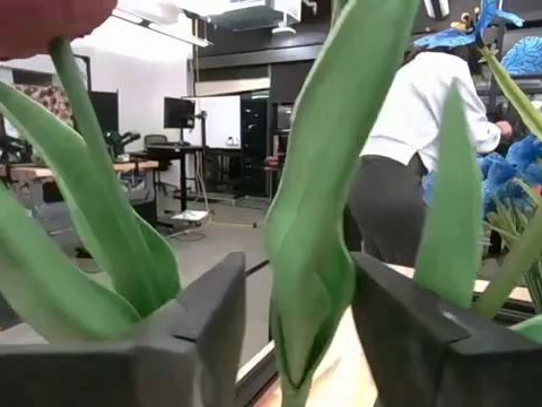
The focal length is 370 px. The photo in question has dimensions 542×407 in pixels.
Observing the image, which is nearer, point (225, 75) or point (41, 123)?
point (41, 123)

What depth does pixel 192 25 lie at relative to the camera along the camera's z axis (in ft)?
17.10

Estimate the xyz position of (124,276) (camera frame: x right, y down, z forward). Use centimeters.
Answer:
(-3.7, 1.8, 9.0)

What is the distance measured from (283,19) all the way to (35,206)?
375.1 cm

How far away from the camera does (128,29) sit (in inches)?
191.31

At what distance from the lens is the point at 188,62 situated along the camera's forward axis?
5345 mm

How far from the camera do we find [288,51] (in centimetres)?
513.8

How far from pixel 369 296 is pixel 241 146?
536.1cm

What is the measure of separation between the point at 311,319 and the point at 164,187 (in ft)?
16.77

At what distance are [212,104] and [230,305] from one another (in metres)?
5.61

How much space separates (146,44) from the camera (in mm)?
4998

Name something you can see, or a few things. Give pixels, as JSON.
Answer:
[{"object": "person", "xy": [412, 170]}, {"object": "maroon bud", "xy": [11, 17]}]

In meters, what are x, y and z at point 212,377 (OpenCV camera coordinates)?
(-0.011, 0.032, 0.066)

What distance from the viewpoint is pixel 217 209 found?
5.18 meters

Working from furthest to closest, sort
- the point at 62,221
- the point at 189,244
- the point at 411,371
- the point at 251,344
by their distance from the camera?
the point at 189,244 → the point at 62,221 → the point at 251,344 → the point at 411,371

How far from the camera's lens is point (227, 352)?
7.7cm

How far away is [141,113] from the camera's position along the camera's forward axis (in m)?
5.09

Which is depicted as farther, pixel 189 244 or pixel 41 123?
pixel 189 244
